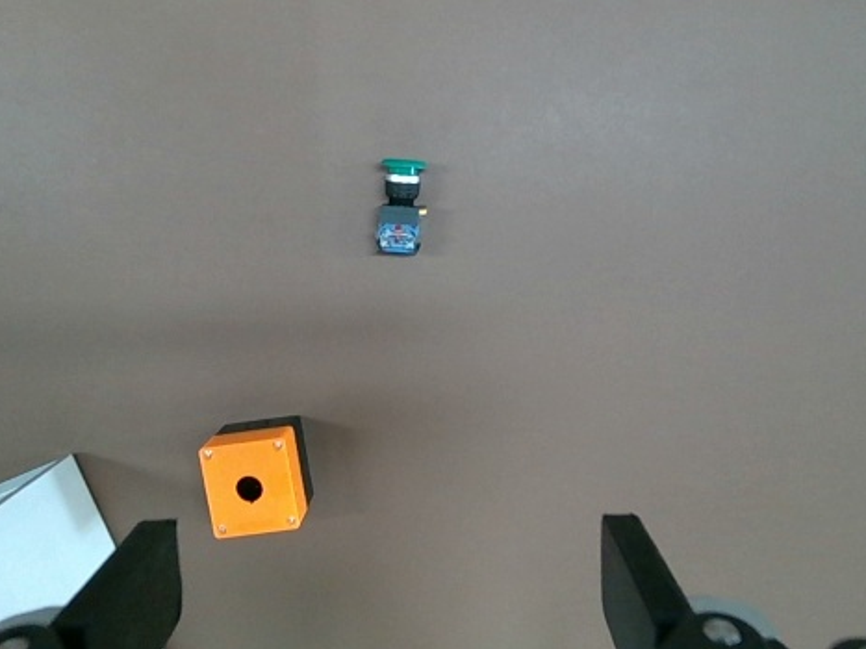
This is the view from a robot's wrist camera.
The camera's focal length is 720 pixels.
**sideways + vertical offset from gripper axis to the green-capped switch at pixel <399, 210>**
left by 0.7 inches, up by 2.2 inches

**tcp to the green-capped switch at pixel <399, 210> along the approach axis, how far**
approx. 17.3 inches

